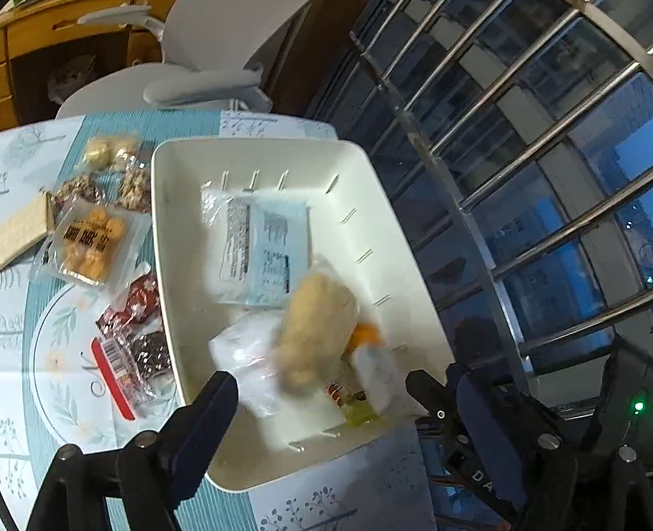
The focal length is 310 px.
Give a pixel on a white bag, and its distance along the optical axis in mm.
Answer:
(244, 354), 231 mm

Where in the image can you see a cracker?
(16, 238)

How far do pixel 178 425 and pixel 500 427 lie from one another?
0.304 feet

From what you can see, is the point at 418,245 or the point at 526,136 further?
the point at 418,245

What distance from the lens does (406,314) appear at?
33.0 cm

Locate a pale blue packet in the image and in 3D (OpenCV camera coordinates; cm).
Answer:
[270,248], at (-5.8, -1.8, 32.0)

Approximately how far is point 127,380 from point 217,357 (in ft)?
0.330

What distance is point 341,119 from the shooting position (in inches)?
28.91

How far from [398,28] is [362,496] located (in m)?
0.810

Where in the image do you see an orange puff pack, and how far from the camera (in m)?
[87,248], 0.233 m

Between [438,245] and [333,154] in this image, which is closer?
[333,154]

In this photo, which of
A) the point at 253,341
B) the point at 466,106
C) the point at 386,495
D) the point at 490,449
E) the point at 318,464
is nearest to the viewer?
the point at 490,449

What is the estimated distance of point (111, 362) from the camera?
0.758 feet

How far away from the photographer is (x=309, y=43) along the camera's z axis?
678mm

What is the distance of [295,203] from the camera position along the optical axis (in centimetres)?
39.0

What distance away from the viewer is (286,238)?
1.120 ft

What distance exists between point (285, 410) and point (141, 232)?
0.232 meters

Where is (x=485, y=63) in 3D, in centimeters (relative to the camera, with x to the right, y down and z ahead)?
(24.3, -32.8, 37.1)

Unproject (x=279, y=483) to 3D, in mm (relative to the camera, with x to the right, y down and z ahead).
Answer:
(-48, 207, 245)

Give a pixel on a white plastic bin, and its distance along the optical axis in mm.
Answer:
(264, 144), 327 mm

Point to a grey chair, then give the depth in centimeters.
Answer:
[224,50], 56.5 centimeters

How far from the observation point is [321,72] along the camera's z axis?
773 millimetres

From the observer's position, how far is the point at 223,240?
30.8cm
